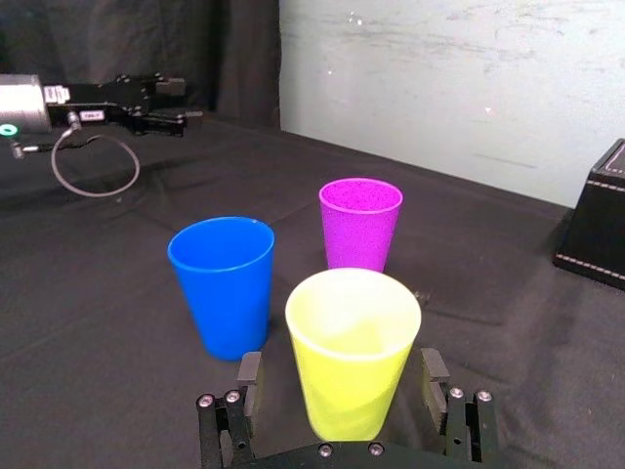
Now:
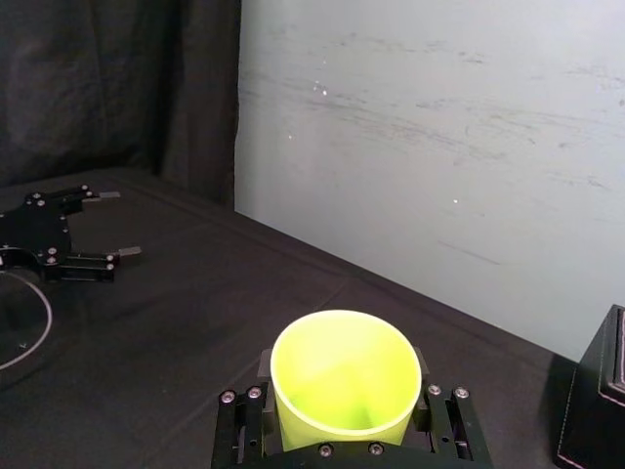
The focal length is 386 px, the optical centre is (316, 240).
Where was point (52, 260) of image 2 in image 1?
[138, 113]
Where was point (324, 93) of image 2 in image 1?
[359, 22]
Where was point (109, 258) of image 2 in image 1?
[179, 116]
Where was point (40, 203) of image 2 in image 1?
[126, 80]
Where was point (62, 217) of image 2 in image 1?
[143, 89]
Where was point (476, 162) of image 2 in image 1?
[506, 66]
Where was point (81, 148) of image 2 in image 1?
hidden
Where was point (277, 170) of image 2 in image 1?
[319, 107]
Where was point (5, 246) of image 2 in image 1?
[105, 102]
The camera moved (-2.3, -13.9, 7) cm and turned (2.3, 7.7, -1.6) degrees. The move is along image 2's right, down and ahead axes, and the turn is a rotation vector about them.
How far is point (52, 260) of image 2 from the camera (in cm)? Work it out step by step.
In image 1: (138, 113)
Lens distortion: small
Corrected for the turn = (138, 113) rotated by (-2.3, -7.7, 1.6) degrees = (77, 115)
Disparity in y = 115 − 260 = -145 px
Pixels from centre = 115 − 240 = -125 px
Depth = (focal length × move down − pixels from centre × move ahead) ÷ disparity = (386 × (-13.9) − (-125) × 7) ÷ (-145) = (-5365.4 − (-875)) ÷ (-145) = -4490.4 ÷ (-145) = 31.0 cm
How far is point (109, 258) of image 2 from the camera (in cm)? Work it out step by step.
In image 1: (179, 116)
Lens distortion: small
Corrected for the turn = (179, 116) rotated by (-2.3, -7.7, 1.6) degrees = (123, 122)
Disparity in y = 122 − 258 = -136 px
Pixels from centre = 122 − 240 = -118 px
Depth = (focal length × move down − pixels from centre × move ahead) ÷ disparity = (386 × (-13.9) − (-118) × 7) ÷ (-136) = (-5365.4 − (-826)) ÷ (-136) = -4539.4 ÷ (-136) = 33.4 cm
